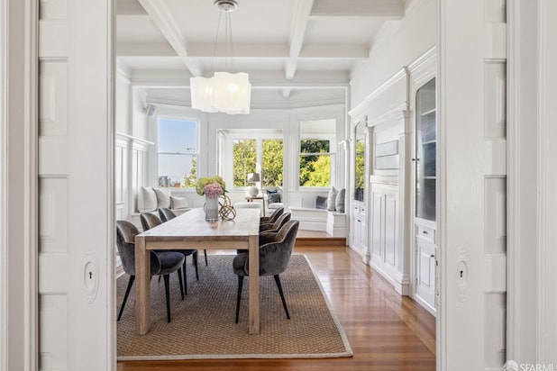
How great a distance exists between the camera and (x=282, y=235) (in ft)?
11.4

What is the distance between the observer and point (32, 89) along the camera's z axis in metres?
1.29

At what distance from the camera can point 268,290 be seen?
3.95 metres

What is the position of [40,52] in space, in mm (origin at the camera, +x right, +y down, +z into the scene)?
(-870, -485, 1320)

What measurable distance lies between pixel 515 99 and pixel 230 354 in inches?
87.9

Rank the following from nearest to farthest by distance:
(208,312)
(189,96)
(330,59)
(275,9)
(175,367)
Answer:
(175,367), (208,312), (275,9), (330,59), (189,96)

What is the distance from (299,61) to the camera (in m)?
5.92

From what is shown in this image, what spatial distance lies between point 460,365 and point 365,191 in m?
4.12

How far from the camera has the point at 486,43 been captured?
4.49ft

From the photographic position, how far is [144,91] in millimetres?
7087

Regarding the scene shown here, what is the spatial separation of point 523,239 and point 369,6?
3.26 meters

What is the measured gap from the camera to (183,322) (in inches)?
121

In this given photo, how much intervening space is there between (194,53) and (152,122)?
8.64 feet

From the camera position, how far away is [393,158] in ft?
14.1

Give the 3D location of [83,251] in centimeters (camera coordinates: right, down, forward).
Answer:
(-71, 24, 133)

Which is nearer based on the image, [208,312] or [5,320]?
[5,320]

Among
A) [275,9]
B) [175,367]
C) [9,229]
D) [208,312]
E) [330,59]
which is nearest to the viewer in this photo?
[9,229]

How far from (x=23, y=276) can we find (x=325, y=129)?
7.15 metres

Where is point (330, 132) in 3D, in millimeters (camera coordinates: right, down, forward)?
(1130, -1151, 7946)

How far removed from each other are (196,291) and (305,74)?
4250mm

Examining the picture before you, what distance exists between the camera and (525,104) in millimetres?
1303

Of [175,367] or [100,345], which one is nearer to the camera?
[100,345]

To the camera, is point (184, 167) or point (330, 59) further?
point (184, 167)
